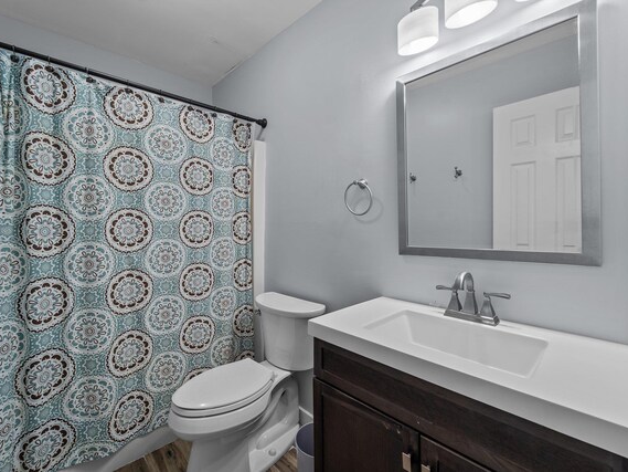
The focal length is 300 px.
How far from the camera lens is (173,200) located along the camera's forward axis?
169 cm

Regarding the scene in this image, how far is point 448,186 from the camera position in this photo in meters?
1.21

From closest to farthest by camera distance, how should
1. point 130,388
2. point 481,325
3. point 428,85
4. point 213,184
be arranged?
point 481,325 < point 428,85 < point 130,388 < point 213,184

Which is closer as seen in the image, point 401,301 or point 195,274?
point 401,301

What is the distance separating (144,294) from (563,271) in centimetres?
183

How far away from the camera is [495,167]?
42.8 inches

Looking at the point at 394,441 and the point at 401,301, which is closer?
the point at 394,441

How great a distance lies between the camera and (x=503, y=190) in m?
1.07

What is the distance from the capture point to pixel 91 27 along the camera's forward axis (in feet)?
6.05

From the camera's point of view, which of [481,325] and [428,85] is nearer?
[481,325]

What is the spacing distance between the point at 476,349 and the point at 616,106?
0.81m

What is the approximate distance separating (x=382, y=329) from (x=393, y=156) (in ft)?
2.48

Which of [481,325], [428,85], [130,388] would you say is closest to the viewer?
[481,325]

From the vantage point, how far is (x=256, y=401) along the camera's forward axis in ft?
4.41

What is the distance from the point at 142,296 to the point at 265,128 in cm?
132

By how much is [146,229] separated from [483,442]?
5.48 feet

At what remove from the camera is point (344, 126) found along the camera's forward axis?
1.54 meters

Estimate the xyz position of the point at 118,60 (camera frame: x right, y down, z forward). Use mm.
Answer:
(-1453, -1301, 2155)

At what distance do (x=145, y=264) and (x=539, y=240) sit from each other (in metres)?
1.76

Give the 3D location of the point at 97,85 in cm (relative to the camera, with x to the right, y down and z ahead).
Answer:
(-107, -74, 143)

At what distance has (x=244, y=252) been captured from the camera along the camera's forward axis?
202cm

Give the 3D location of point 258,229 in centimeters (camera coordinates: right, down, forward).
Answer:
(-39, -5, 208)

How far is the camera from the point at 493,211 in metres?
1.09
